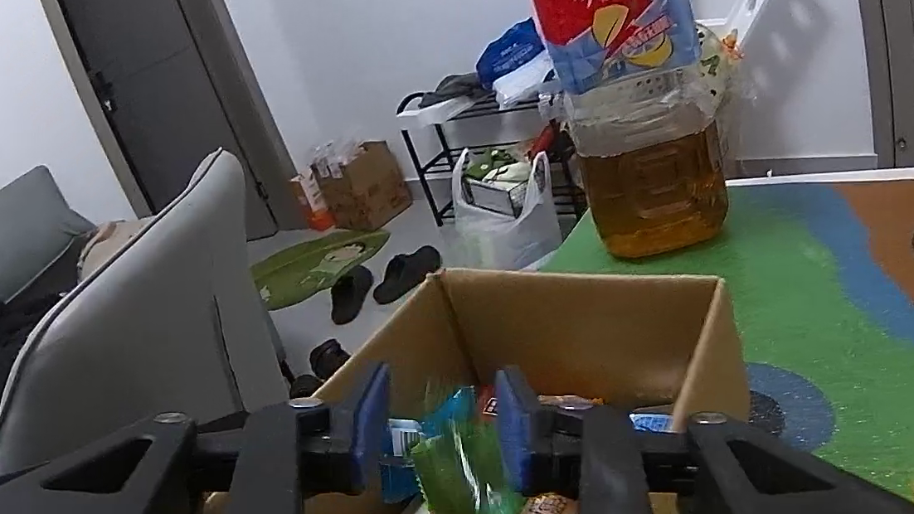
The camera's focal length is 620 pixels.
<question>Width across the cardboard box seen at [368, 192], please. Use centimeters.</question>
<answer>34 centimeters</answer>
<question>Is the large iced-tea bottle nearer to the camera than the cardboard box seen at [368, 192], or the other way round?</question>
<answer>the large iced-tea bottle</answer>
